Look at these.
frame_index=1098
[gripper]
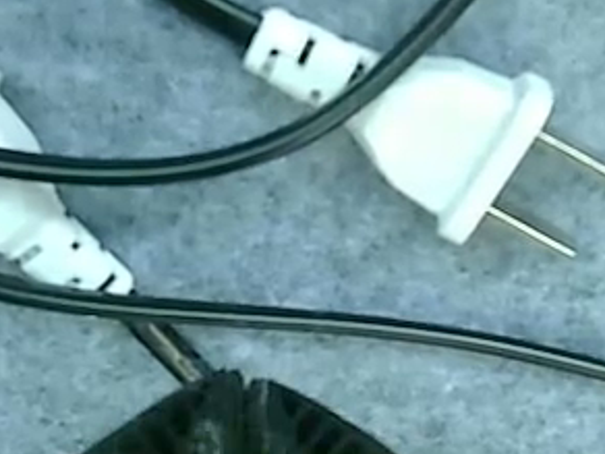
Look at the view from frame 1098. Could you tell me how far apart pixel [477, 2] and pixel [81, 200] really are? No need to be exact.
~6 cm
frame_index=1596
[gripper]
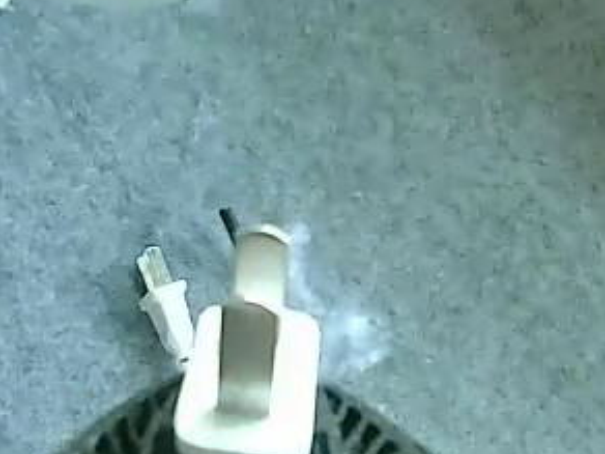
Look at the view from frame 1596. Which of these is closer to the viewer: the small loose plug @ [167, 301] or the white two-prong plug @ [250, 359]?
the white two-prong plug
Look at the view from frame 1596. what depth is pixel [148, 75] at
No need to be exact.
~38 cm
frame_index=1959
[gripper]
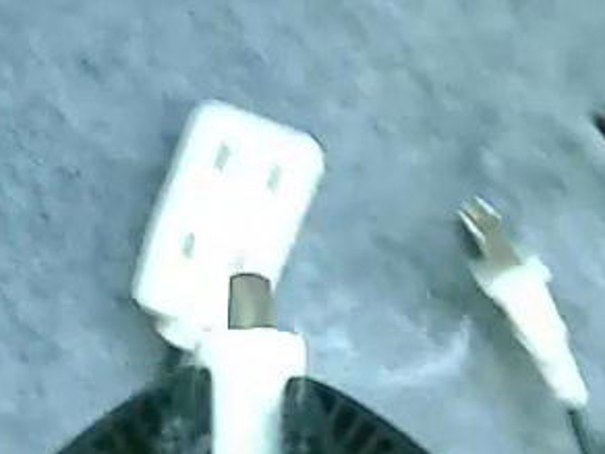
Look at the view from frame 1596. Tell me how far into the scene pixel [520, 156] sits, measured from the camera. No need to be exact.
~44 cm
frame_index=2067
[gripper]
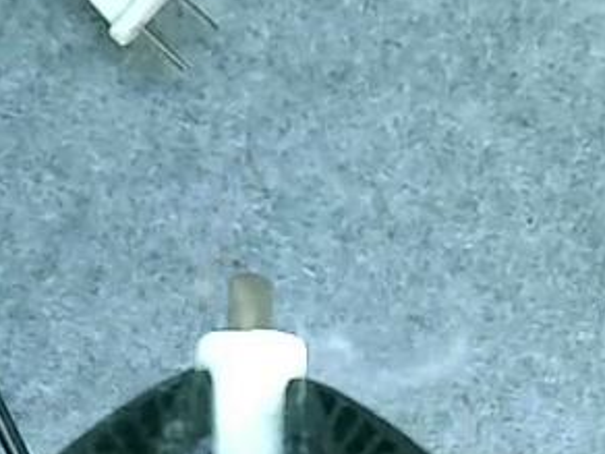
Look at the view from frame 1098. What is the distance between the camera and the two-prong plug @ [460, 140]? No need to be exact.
~13 cm
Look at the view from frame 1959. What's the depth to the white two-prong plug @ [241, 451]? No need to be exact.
~13 cm
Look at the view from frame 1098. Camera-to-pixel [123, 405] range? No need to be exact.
~16 cm
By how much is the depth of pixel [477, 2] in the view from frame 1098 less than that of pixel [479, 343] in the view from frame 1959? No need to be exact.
11 cm
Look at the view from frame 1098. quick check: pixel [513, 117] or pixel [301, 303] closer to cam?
pixel [513, 117]
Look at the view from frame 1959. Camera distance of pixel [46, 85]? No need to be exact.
~22 cm
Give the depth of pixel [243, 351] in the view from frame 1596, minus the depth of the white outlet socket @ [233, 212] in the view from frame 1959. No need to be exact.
-10 cm
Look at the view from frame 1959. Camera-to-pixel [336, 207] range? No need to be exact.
~23 cm
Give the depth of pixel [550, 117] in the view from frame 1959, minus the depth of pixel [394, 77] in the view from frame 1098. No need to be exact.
10 cm
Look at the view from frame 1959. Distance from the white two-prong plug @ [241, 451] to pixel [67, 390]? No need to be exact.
~12 cm
